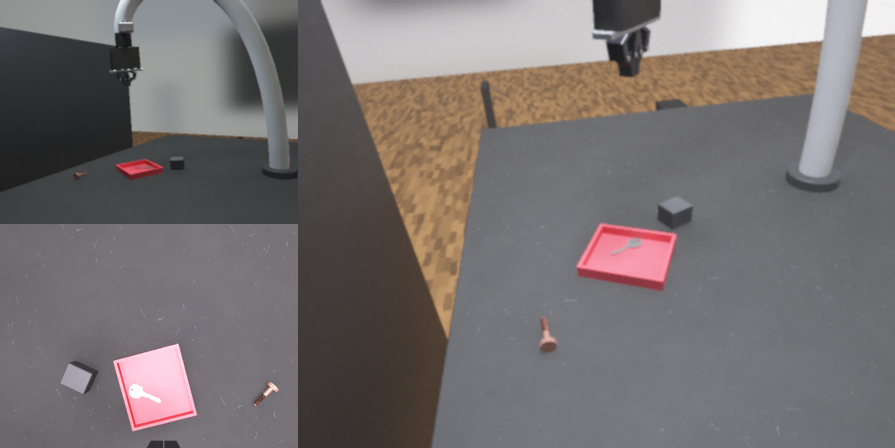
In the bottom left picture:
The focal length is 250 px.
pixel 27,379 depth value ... 0.424 m
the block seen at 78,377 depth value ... 0.383 m
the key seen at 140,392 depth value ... 0.400 m
